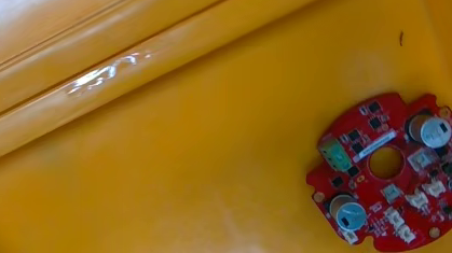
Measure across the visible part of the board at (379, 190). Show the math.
True span ≈ 9.0 cm
Edge pixels: (379, 96), (379, 250)
Span in the image = 250 − 96 = 154 px
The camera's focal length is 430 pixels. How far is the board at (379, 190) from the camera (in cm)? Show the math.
Distance from the camera = focal length × true span ÷ span in the image = 430 × 9.0 ÷ 154 = 25.1 cm
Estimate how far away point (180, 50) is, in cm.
16.6
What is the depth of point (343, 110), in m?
0.240
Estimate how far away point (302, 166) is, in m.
0.247
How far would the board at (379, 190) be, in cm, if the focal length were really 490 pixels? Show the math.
Distance from the camera = focal length × true span ÷ span in the image = 490 × 9.0 ÷ 154 = 28.6 cm
